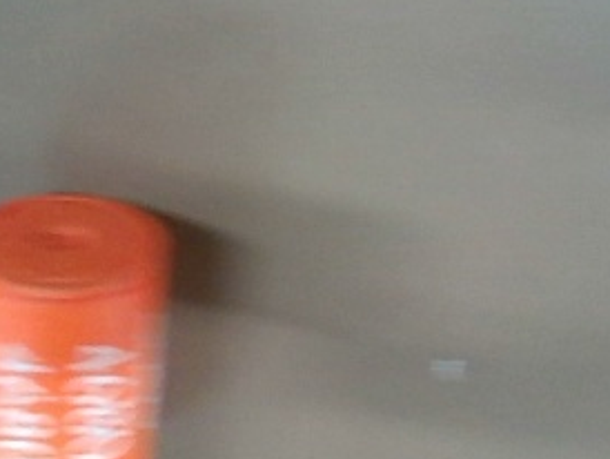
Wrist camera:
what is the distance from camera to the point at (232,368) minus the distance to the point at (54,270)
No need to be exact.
48 mm
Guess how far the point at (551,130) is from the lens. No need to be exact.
203 mm
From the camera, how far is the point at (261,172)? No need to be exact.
213 mm
